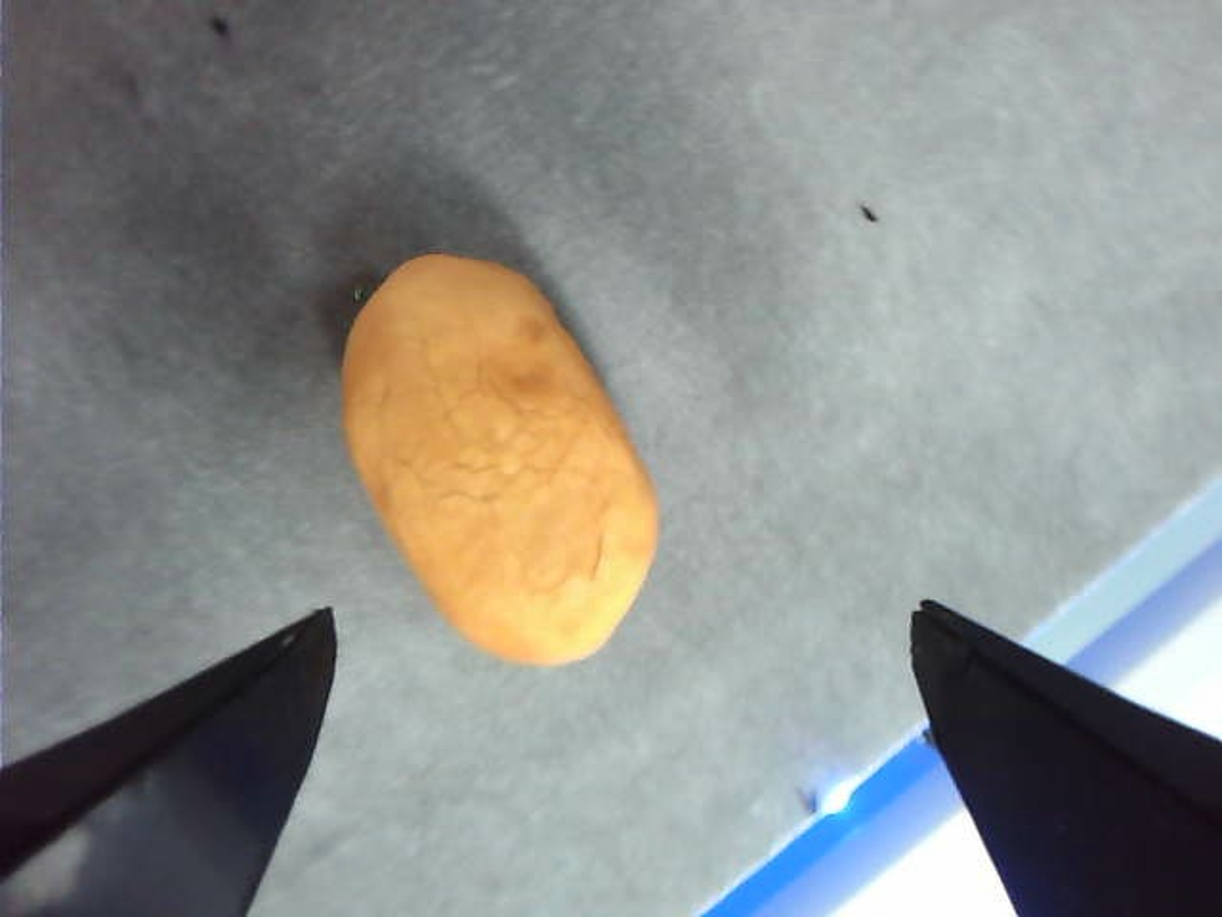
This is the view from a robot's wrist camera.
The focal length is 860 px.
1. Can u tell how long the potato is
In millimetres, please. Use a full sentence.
The true length of the potato, not its pixel size, is 91 millimetres.
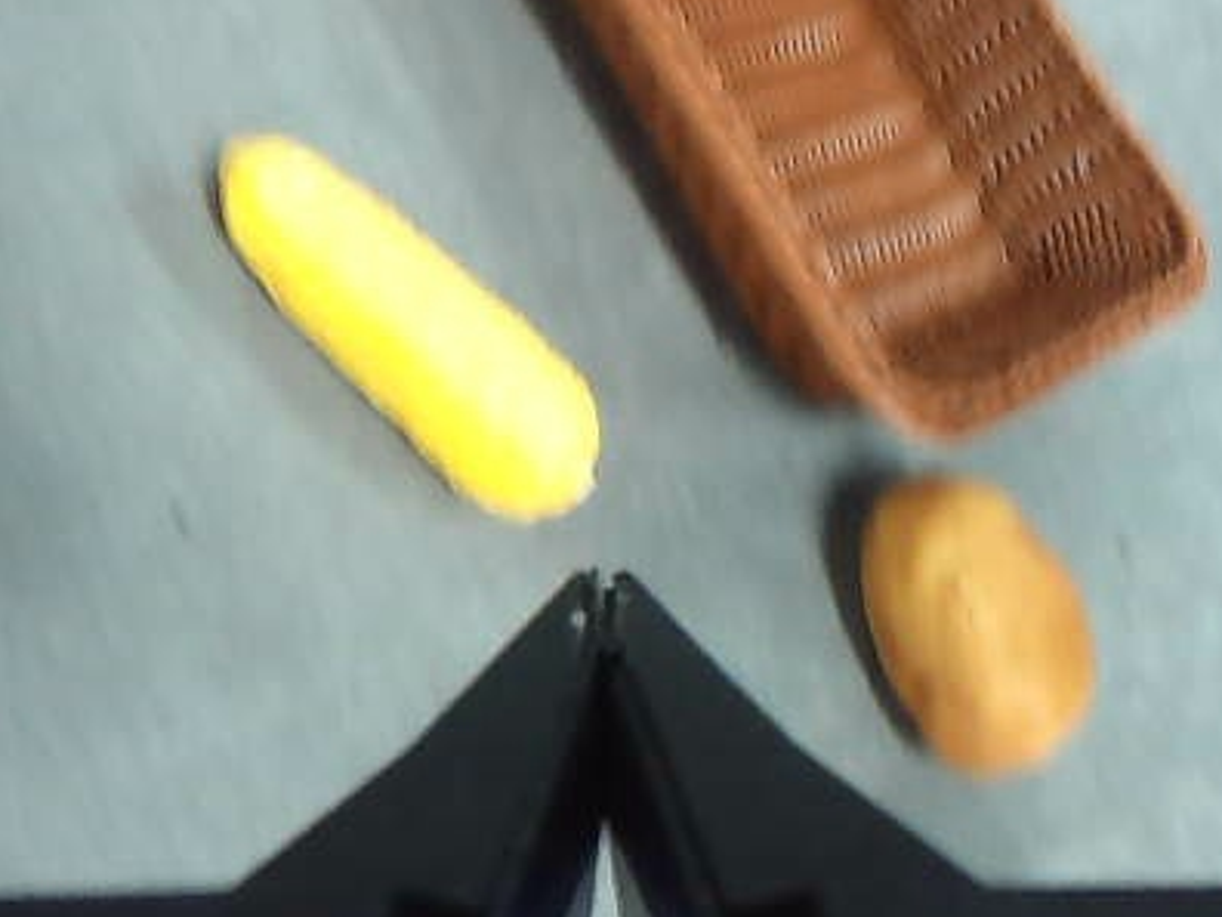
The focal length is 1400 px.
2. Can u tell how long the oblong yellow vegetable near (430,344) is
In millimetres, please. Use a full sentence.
The true length of the oblong yellow vegetable near (430,344), not its pixel size, is 141 millimetres.
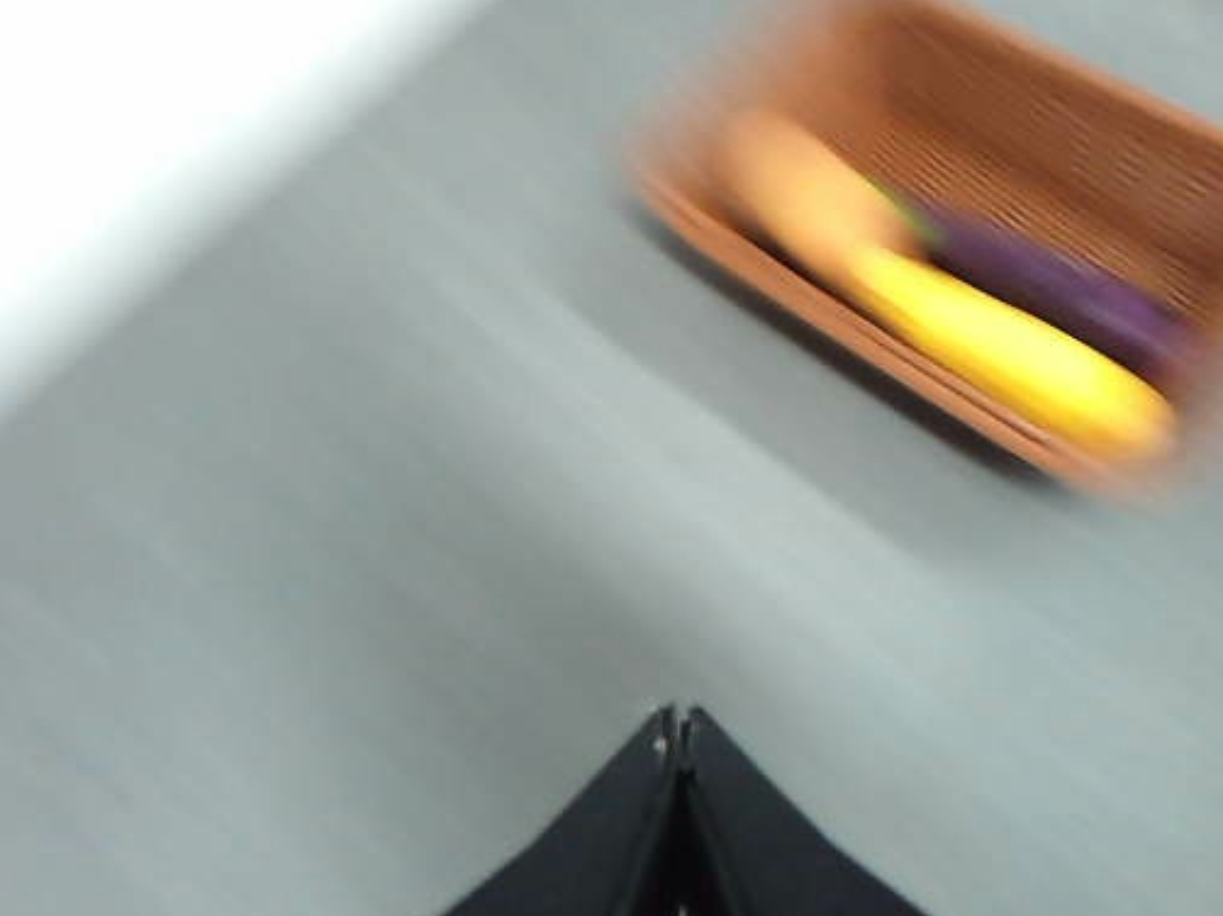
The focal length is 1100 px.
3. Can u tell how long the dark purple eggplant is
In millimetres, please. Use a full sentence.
The true length of the dark purple eggplant, not its pixel size, is 170 millimetres.
